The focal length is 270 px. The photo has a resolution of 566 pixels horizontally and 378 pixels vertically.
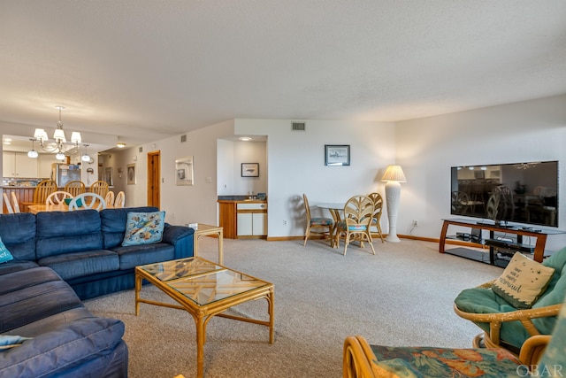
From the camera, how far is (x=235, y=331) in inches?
79.7

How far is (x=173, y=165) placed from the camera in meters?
6.91

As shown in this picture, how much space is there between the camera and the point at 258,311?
7.68ft

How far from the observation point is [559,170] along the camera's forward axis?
151 inches

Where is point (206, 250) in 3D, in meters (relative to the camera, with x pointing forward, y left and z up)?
(4.45, 1.25, -1.01)

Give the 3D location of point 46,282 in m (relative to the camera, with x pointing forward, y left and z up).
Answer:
(1.84, 1.60, -0.63)

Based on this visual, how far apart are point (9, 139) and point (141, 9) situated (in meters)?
6.96

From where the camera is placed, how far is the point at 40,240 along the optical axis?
259 centimetres

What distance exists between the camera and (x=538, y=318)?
4.17 ft

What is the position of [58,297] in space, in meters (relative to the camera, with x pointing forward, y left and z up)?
(1.62, 1.34, -0.64)

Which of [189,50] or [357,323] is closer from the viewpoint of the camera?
[357,323]

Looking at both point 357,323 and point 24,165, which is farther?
point 24,165

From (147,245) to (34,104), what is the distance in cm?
330

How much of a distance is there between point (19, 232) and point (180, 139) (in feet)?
14.6

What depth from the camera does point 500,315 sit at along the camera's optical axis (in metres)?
1.33

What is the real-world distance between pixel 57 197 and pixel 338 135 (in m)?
5.35

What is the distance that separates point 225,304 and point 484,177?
435cm

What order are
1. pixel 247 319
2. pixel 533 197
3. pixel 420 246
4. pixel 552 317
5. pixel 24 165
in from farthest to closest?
pixel 24 165 → pixel 420 246 → pixel 533 197 → pixel 247 319 → pixel 552 317

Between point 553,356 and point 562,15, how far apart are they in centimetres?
291

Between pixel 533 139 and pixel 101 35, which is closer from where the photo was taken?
pixel 101 35

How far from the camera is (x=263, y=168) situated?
620 centimetres

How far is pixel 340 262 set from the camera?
12.5ft

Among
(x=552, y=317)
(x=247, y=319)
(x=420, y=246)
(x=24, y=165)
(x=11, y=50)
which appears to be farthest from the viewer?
(x=24, y=165)
